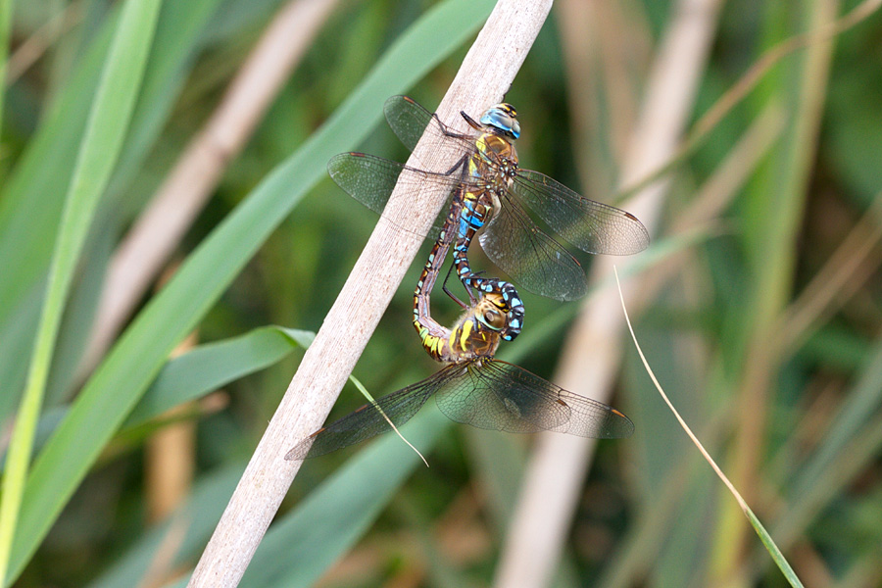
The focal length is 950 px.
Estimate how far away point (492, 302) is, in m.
0.220
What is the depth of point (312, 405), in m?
0.167
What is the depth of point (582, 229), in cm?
22.0
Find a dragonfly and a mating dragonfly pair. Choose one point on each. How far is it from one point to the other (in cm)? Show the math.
Dragonfly: at (470, 377), depth ~ 22.2 cm
Mating dragonfly pair: at (488, 296), depth ~ 22.1 cm
Difference across the image ~ 2.0 cm
Depth difference = 22.2 - 22.1 = 0.1 cm
Total distance = sqrt(difference across the image**2 + depth difference**2) = sqrt(2.0**2 + 0.1**2) = 2.0 cm
